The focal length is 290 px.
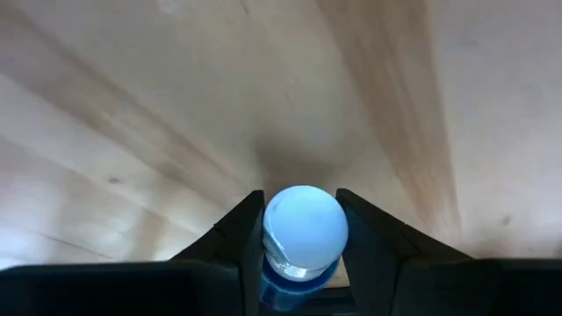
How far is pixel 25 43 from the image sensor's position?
0.07m

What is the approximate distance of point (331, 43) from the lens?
6.6 centimetres

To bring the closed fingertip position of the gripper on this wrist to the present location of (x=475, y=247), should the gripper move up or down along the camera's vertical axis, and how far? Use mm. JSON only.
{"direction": "down", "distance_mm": 32}

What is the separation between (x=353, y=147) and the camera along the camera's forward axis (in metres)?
0.09

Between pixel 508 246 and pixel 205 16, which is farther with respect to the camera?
pixel 508 246

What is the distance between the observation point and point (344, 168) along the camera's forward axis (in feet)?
0.34

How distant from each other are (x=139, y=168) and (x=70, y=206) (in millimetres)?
64

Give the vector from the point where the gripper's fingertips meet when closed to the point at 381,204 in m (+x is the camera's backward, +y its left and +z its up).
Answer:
(-0.015, -0.034, -0.003)

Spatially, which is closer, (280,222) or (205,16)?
(205,16)

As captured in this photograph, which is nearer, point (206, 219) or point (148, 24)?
point (148, 24)

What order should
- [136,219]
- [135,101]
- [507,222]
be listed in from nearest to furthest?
[135,101], [507,222], [136,219]

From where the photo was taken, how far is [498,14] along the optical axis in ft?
0.19

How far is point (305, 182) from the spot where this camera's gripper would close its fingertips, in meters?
0.009

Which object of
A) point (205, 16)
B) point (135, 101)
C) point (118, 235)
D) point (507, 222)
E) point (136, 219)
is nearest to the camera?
point (205, 16)

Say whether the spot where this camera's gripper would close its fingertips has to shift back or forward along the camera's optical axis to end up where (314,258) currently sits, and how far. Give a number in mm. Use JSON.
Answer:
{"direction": "back", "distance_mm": 25}

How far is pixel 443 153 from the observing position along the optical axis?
0.09 metres

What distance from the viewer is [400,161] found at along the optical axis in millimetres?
99

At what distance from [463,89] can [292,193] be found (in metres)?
0.06

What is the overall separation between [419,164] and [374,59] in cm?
4.9

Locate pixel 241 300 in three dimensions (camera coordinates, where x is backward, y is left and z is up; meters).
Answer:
(-0.064, 0.008, -0.032)

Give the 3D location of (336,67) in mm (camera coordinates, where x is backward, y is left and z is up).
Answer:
(-71, -14, 22)

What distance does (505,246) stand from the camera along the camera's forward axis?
15.3 centimetres

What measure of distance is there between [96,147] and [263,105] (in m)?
0.07

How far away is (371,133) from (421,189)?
4.1 cm

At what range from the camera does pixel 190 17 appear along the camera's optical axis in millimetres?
62

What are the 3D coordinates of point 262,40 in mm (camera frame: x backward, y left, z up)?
(-66, 4, 27)

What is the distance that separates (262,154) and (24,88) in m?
0.07
